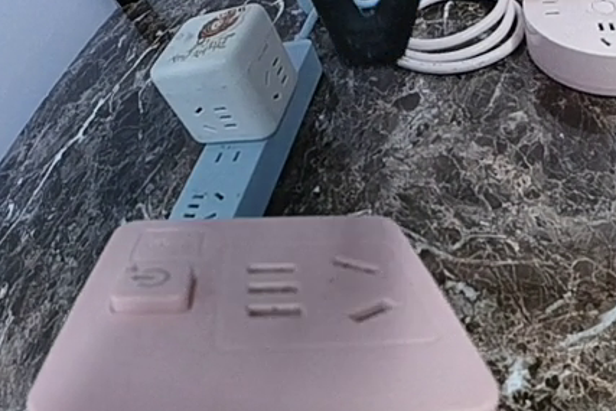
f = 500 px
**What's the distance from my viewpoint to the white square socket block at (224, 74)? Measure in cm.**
23.4 cm

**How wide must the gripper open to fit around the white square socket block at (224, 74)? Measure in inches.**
2.8 in

